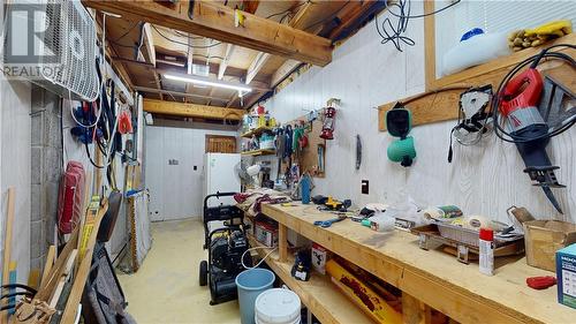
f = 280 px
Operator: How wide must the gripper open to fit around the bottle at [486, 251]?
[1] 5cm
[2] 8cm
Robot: 1
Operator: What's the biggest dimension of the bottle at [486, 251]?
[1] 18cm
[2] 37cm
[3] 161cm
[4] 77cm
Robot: 1
